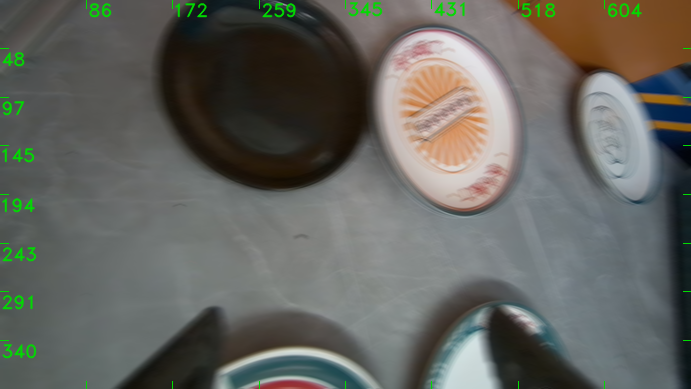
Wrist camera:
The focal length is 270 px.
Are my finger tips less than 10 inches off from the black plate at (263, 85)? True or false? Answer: true
